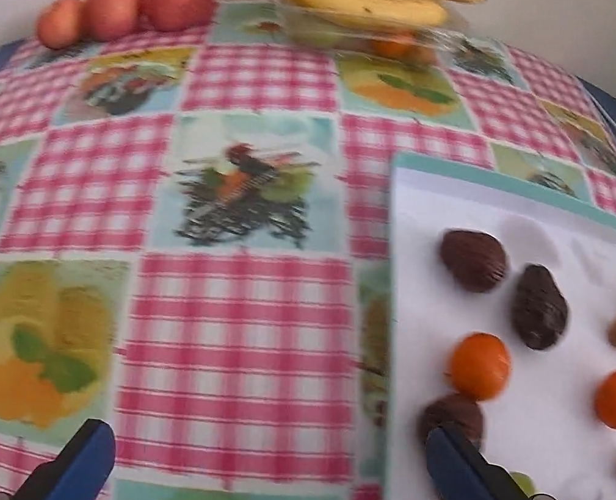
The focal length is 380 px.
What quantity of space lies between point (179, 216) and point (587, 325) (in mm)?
291

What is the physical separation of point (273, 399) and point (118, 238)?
138 millimetres

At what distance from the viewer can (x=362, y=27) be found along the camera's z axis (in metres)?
0.29

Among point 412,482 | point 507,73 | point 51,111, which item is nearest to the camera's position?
point 412,482

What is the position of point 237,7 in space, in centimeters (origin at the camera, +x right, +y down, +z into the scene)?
(-7.5, -30.5, 38.9)

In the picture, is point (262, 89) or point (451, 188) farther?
point (262, 89)

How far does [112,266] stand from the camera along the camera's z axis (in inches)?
8.02

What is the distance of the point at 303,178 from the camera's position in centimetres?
24.8

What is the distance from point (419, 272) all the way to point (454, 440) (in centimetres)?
13.7

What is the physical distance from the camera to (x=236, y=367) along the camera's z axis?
181 mm

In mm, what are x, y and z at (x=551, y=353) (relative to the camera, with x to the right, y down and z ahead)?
(160, 58, 199)

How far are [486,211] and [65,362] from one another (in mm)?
290

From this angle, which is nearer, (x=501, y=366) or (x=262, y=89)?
(x=501, y=366)

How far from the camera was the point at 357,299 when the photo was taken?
0.679ft

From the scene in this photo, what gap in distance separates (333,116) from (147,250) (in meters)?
0.17

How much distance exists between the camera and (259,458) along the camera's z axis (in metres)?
0.16

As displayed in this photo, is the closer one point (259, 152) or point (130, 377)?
point (130, 377)

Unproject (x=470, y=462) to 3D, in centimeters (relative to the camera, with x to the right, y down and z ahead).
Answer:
(4.3, 5.1, 7.7)

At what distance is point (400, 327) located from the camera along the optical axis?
198 mm

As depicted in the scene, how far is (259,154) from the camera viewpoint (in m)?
0.25

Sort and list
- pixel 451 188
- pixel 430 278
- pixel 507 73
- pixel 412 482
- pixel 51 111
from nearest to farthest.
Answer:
1. pixel 412 482
2. pixel 430 278
3. pixel 451 188
4. pixel 51 111
5. pixel 507 73

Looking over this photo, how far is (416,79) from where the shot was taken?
0.32 metres

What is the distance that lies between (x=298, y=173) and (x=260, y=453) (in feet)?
0.57
